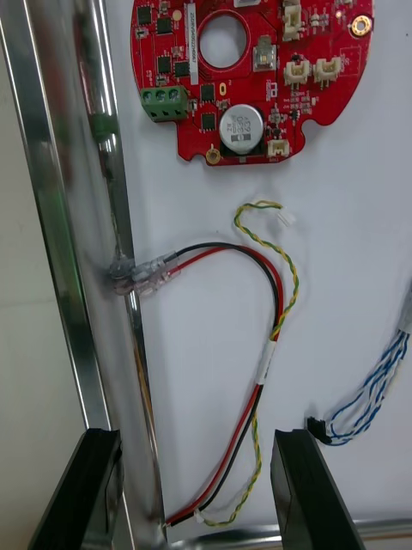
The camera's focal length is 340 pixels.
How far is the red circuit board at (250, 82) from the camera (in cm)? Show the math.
Real size ≈ 8.6 cm
Endpoints: (136, 82), (358, 82)
Apparent size = 358 - 136 = 222 px
Depth = focal length * real size / apparent size = 340 * 8.6 / 222 = 13.2 cm
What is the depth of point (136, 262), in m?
0.157
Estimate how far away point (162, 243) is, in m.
0.154
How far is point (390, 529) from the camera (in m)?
0.188
